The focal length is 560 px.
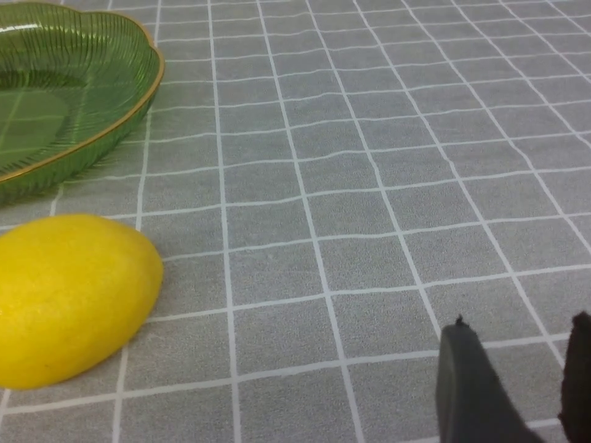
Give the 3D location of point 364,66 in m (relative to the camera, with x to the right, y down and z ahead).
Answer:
(0.057, -0.127, 0.459)

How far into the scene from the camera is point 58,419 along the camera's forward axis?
228 millimetres

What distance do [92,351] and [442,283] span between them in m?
0.167

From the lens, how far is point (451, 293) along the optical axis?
10.83 inches

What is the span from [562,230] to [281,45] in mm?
289

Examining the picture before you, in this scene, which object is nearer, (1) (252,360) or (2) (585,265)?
(1) (252,360)

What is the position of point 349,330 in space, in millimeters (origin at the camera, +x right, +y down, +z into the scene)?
(25, 51, 259)

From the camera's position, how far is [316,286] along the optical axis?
0.915 ft

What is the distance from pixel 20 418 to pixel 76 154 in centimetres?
14.4

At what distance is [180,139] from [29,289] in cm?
18.8

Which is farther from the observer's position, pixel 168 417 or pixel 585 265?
pixel 585 265

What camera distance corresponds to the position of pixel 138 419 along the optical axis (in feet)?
0.746

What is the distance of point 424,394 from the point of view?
233 mm

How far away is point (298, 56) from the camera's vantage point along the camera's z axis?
472 millimetres

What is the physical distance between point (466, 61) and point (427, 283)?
0.845ft

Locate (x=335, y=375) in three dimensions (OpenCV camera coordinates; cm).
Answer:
(1.7, 6.7, 24.1)

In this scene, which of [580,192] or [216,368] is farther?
[580,192]

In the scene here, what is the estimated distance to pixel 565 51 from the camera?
474 millimetres

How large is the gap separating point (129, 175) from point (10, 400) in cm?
15.7

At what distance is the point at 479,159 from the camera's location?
36.0cm

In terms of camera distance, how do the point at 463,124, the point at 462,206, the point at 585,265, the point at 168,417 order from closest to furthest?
the point at 168,417, the point at 585,265, the point at 462,206, the point at 463,124

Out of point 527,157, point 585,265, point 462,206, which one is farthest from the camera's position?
point 527,157

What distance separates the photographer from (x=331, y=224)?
314 millimetres
